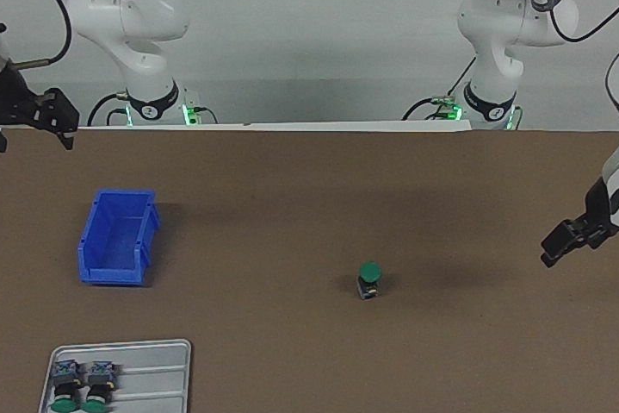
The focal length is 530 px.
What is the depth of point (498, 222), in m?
1.090
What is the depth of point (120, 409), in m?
0.858
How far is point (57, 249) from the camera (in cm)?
103.4
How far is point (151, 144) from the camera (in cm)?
120.9
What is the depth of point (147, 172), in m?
1.160
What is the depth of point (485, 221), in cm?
109.6
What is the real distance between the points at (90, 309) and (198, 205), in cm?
29.2
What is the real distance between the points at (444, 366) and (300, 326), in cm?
26.0
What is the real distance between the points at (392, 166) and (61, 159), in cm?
73.4
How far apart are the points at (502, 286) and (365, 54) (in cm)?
110.6
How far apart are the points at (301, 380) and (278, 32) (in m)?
1.242
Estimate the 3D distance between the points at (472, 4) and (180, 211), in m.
0.751
